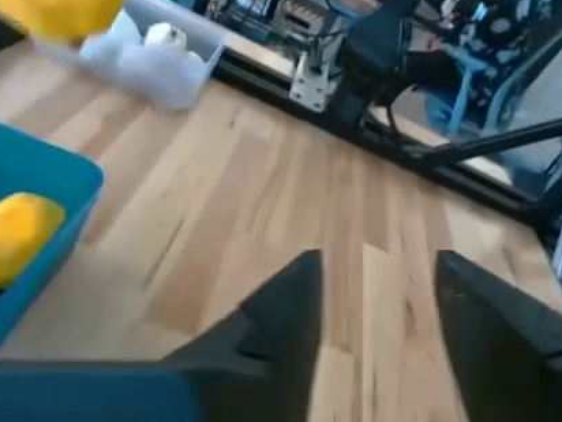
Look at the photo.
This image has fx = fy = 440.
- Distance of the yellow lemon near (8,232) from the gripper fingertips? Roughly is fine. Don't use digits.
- Twenty-five centimetres.
